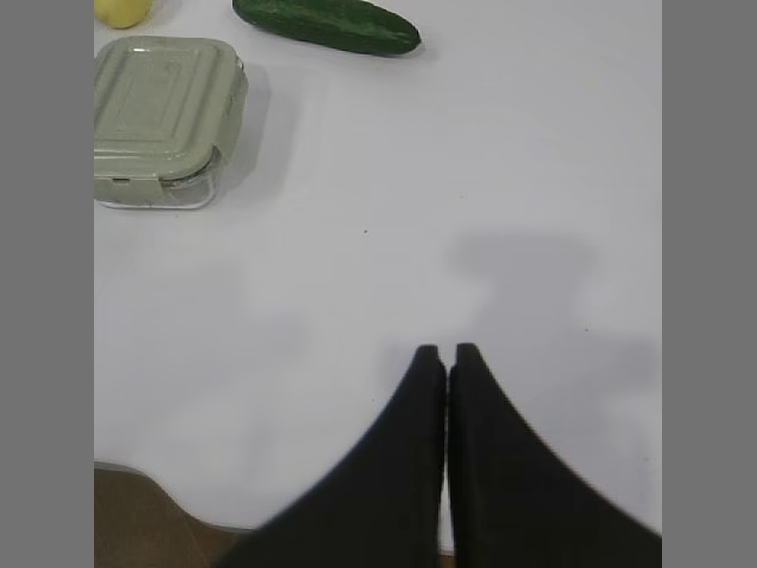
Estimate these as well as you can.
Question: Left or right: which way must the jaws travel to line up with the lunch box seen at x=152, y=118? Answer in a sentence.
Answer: Pretty sure it's left.

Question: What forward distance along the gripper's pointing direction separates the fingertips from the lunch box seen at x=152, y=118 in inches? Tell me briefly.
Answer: 12.0 inches more.

